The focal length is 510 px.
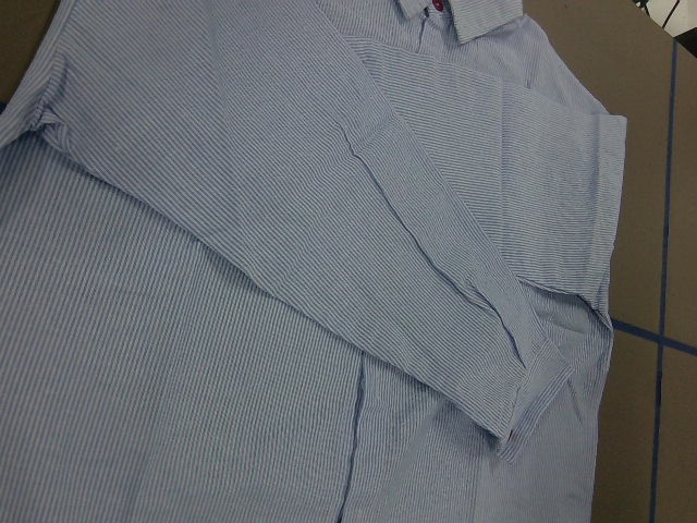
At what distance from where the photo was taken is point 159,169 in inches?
11.91

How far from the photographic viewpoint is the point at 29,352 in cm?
26.3

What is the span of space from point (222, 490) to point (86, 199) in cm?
18.8

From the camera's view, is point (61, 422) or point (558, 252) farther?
point (558, 252)

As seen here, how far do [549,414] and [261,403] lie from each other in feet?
0.923

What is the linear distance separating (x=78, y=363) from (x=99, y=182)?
102mm

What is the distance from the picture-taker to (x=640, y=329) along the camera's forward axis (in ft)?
1.835

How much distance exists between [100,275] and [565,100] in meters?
0.472

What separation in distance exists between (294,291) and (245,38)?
0.174 metres

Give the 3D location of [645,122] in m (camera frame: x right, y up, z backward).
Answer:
(0.357, 0.171, -0.609)

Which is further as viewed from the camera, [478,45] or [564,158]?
[564,158]

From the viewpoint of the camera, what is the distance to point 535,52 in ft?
1.661

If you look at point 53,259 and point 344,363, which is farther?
point 344,363

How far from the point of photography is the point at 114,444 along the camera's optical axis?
0.917 ft

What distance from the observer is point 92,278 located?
28.2 centimetres

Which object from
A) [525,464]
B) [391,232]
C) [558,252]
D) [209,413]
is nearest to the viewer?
[209,413]

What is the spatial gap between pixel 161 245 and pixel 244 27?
0.524 feet

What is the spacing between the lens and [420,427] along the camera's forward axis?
0.386 meters

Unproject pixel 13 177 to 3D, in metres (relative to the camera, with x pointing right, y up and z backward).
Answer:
(-0.179, 0.047, -0.269)

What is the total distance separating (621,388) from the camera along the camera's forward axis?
529 millimetres

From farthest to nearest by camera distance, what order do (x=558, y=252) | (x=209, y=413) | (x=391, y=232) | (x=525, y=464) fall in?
(x=558, y=252) → (x=525, y=464) → (x=391, y=232) → (x=209, y=413)

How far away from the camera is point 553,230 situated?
48.4cm

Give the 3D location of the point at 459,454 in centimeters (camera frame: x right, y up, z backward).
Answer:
(8.8, -15.3, -40.6)
